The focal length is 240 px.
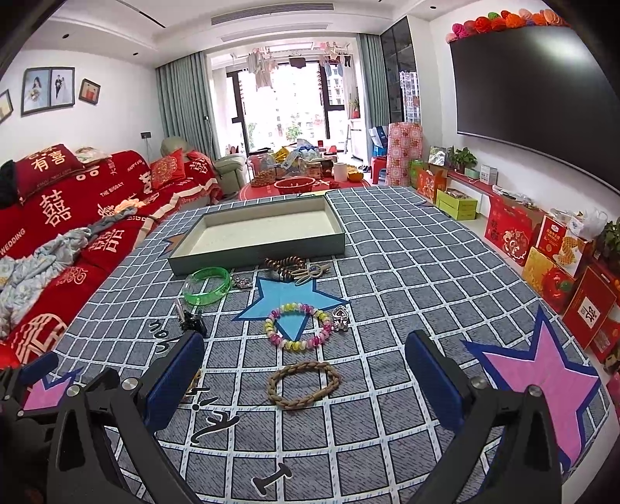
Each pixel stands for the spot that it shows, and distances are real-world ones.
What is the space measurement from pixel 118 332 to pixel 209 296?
0.157 metres

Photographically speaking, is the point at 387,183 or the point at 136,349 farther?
the point at 387,183

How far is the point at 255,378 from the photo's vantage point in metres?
0.199

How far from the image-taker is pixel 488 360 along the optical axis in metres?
0.169

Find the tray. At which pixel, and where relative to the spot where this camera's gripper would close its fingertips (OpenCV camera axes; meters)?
[256,254], offset (-0.072, -0.052, 0.224)

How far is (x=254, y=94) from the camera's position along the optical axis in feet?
12.226

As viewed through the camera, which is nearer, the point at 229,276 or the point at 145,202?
the point at 229,276

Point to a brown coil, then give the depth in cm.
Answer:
(285,265), 35.5 cm

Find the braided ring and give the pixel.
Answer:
(303, 384)

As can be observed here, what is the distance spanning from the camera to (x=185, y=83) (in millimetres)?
2430

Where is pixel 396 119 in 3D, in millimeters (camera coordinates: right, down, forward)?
(1316, -2049, 2729)

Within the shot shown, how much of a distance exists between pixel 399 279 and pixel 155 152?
11.517ft

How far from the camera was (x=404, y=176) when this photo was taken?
2.484 metres

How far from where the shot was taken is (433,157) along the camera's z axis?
7.590 ft

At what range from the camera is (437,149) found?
2244 mm

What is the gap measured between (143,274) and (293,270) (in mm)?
298

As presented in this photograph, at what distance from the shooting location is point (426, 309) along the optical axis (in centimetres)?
24.6

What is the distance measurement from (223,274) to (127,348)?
0.181 metres

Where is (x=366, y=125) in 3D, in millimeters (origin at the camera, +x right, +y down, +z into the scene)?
(943, -2091, 3045)

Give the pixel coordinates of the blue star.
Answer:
(289,298)

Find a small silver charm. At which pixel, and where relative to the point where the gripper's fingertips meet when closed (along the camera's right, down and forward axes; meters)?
[340,319], offset (0.038, 0.021, 0.118)

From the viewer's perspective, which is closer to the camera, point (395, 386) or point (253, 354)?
point (395, 386)
